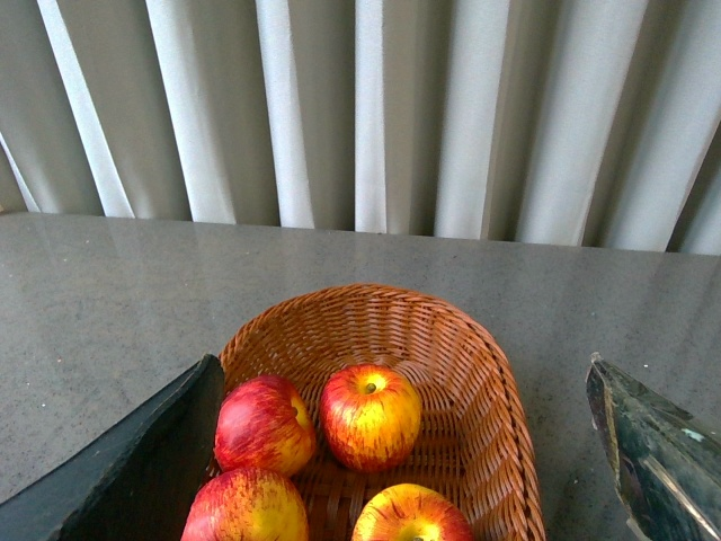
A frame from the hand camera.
In the gripper's camera frame: up or down to point at the wicker basket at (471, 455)?
=> down
Is the wicker basket further left than the gripper is?
=> no
How much does the wrist need to advance for the fingertips to be even with the wicker basket?
=> approximately 13.8 cm
